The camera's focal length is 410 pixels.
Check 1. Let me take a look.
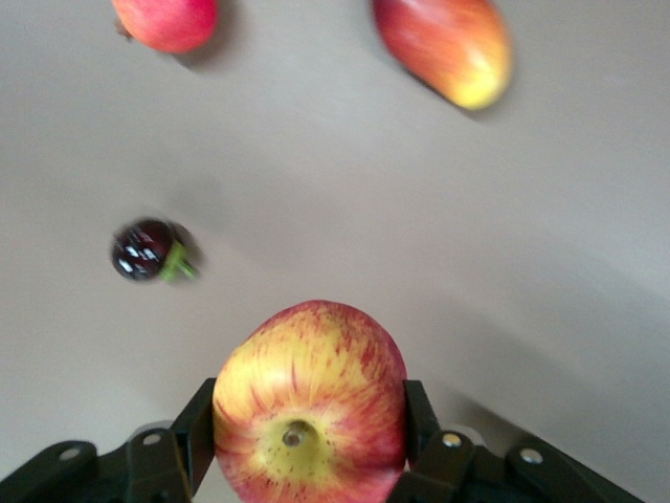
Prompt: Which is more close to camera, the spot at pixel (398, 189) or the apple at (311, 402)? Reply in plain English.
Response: Comparing the spot at pixel (398, 189) with the apple at (311, 402), the nearer to the camera is the apple at (311, 402).

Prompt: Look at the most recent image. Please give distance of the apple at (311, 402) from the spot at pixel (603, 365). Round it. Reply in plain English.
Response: The real-world distance between the apple at (311, 402) and the spot at pixel (603, 365) is approximately 30 cm.

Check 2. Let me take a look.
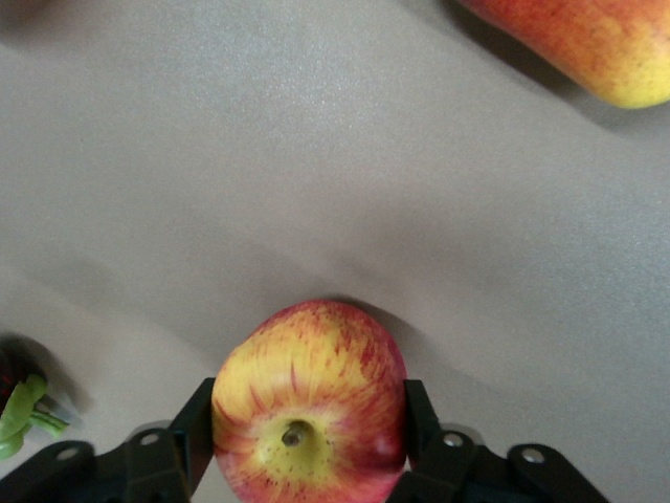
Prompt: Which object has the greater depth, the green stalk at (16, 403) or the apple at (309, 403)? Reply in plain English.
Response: In terms of distance to the camera, between the green stalk at (16, 403) and the apple at (309, 403) the larger belongs to the green stalk.

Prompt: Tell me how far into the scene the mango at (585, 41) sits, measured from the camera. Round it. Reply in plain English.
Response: From the look of it, the mango at (585, 41) is 11 cm from the camera.

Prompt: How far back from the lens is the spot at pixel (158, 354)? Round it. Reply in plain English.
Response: The photo places the spot at pixel (158, 354) at a depth of 20 cm.

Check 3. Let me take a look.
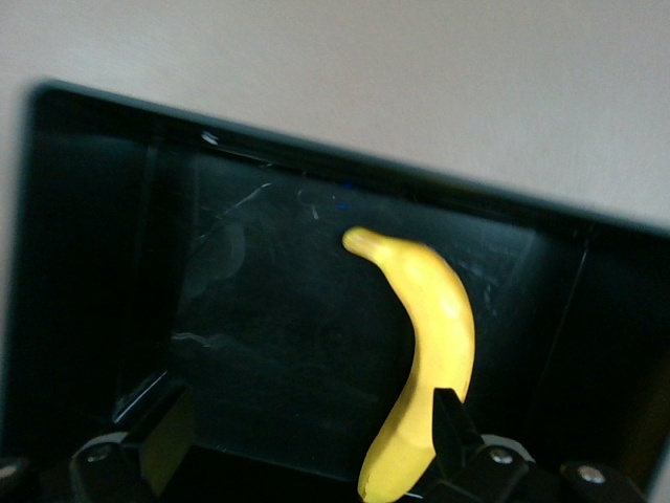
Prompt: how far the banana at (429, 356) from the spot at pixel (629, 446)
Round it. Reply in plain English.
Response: The banana at (429, 356) and the spot at pixel (629, 446) sit about 11 cm from each other.

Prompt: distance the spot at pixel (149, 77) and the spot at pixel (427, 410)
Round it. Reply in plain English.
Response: The Euclidean distance from the spot at pixel (149, 77) to the spot at pixel (427, 410) measures 28 cm.

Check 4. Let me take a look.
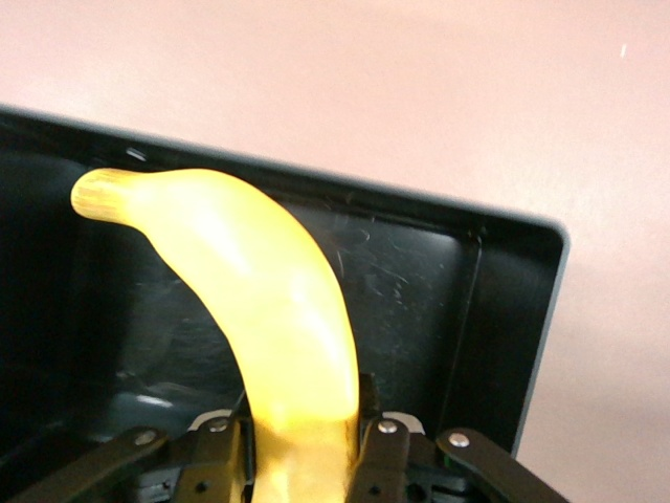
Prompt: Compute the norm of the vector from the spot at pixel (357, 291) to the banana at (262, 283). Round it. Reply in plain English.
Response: In the real scene, the spot at pixel (357, 291) and the banana at (262, 283) are separated by 20 cm, point to point.

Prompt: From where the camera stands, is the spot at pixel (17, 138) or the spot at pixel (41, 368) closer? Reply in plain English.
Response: Comparing the spot at pixel (17, 138) with the spot at pixel (41, 368), the nearer to the camera is the spot at pixel (17, 138).

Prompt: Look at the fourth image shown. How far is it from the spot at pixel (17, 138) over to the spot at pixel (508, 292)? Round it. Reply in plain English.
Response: Taking depth into account, the spot at pixel (17, 138) and the spot at pixel (508, 292) are 31 cm apart.

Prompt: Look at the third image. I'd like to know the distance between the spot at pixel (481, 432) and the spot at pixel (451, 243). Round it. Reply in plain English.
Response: Measured point to point, the spot at pixel (481, 432) and the spot at pixel (451, 243) are 14 cm apart.

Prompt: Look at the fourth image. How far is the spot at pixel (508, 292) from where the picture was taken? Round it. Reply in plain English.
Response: Looking through the camera, the spot at pixel (508, 292) is about 26 cm away.

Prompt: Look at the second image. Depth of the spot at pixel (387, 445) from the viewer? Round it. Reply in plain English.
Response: Seen from the camera, the spot at pixel (387, 445) lies at a depth of 13 cm.

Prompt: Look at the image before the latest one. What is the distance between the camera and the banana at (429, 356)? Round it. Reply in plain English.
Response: The camera is separated from the banana at (429, 356) by 25 cm.

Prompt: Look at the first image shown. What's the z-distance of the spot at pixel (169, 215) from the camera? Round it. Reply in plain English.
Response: The camera sees the spot at pixel (169, 215) at a depth of 40 cm.

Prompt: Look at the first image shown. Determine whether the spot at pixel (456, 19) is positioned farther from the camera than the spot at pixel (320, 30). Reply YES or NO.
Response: NO.

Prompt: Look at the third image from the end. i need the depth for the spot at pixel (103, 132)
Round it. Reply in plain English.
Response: The photo places the spot at pixel (103, 132) at a depth of 18 cm.

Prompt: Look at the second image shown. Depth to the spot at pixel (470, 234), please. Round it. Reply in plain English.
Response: The range from the camera to the spot at pixel (470, 234) is 16 cm.

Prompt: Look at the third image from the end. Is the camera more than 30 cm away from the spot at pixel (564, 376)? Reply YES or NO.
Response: NO.

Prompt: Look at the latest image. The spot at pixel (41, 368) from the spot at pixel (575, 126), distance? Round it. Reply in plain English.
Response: The 3D distance between the spot at pixel (41, 368) and the spot at pixel (575, 126) comes to 44 cm.

